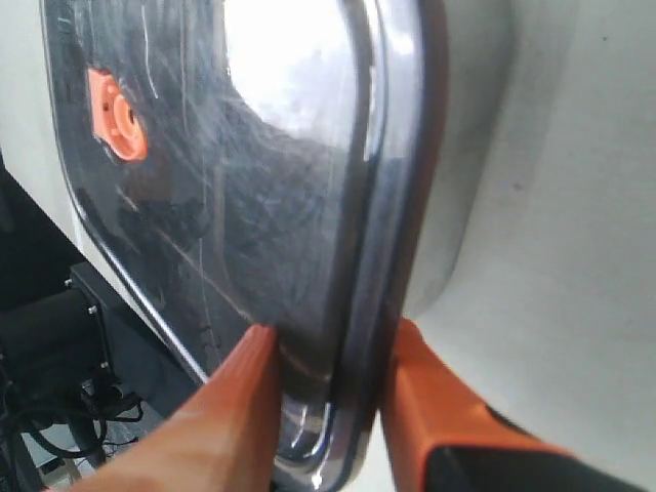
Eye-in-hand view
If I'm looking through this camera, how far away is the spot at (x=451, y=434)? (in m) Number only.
0.072
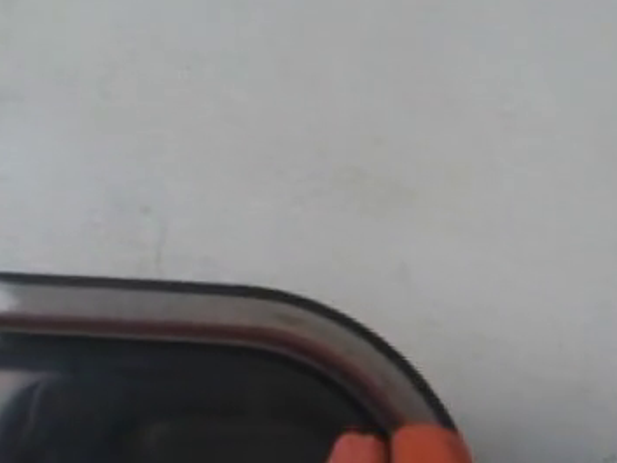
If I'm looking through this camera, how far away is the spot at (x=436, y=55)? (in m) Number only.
0.221
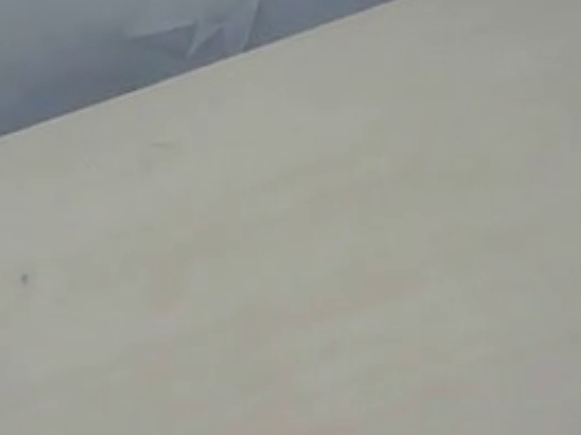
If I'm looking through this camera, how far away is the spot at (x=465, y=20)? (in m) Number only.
0.596
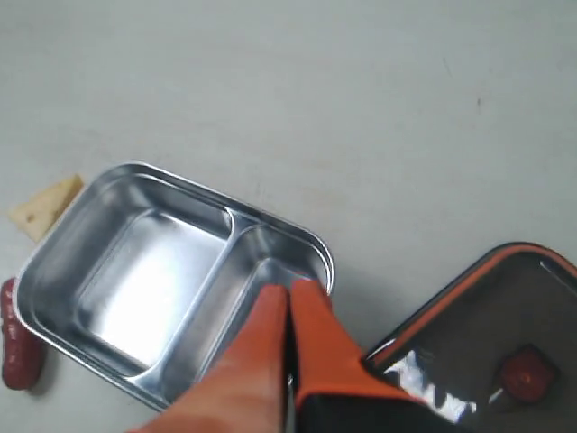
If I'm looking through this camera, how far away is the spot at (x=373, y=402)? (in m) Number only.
0.066
